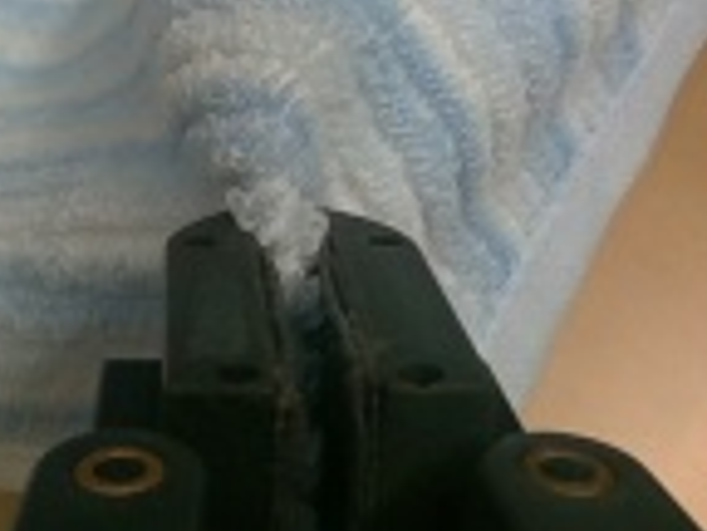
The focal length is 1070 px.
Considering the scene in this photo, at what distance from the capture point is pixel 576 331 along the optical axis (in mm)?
255

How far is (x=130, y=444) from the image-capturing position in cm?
7.5

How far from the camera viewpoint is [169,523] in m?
0.067

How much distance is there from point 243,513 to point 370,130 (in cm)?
6.7

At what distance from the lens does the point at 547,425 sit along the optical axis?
244 millimetres

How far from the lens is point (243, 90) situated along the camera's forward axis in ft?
0.419

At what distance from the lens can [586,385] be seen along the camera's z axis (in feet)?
0.821

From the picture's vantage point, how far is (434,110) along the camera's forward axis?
0.140 meters

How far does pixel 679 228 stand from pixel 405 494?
0.671 feet

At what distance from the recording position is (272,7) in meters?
0.138

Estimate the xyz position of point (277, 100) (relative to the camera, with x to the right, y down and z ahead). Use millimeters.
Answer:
(-9, -20, 127)

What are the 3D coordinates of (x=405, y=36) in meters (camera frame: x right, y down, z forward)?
(0.006, -0.029, 0.138)

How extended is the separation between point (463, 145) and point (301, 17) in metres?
0.027

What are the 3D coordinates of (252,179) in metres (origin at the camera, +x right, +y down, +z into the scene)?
(-0.012, -0.010, 0.123)

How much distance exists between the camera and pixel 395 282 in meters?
0.102
